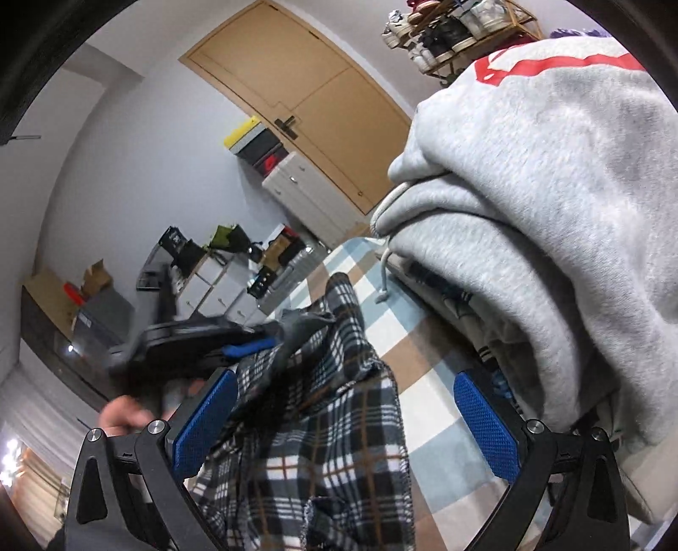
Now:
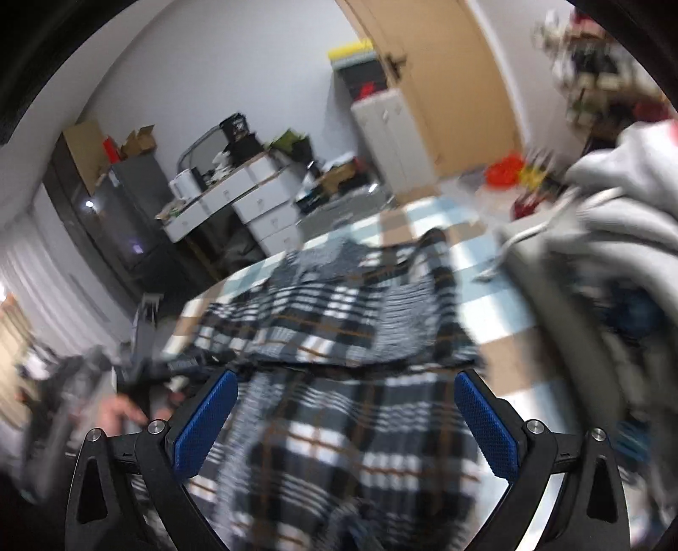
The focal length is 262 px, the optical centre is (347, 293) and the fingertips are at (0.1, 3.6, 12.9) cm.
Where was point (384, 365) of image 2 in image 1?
[320, 396]
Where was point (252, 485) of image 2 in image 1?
[253, 512]
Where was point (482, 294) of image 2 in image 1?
[384, 310]
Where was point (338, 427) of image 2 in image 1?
[297, 451]
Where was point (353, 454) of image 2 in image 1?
[312, 468]
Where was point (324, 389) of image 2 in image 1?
[286, 431]
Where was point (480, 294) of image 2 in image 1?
[383, 311]
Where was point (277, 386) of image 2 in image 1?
[256, 441]
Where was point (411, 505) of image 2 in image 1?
[357, 491]
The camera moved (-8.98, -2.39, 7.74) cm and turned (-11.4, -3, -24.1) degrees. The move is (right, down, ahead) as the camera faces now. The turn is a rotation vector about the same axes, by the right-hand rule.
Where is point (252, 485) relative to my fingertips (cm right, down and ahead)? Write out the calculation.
Match in image 1: (253, 512)
Lens distortion: too large to triangulate
Estimated depth ≈ 16.6 cm
Right of the camera ≈ -8.1 cm
Down from the camera ≈ 16.1 cm
From the fingertips = (right, down, depth) - fingertips = (-8.1, 16.1, 16.6) - (0.1, 3.6, 12.9) = (-8.2, 12.5, 3.7) cm
Between the fingers? no
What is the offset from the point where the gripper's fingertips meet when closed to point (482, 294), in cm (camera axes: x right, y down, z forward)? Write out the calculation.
Match in image 1: (384, 310)
Lens distortion: too large to triangulate
Estimated depth ≈ 27.9 cm
Right of the camera ≈ 15.8 cm
Down from the camera ≈ 0.1 cm
From the fingertips = (right, down, depth) - fingertips = (15.8, 0.1, 27.9) - (0.1, 3.6, 12.9) = (15.7, -3.5, 15.0) cm
Between the fingers? no
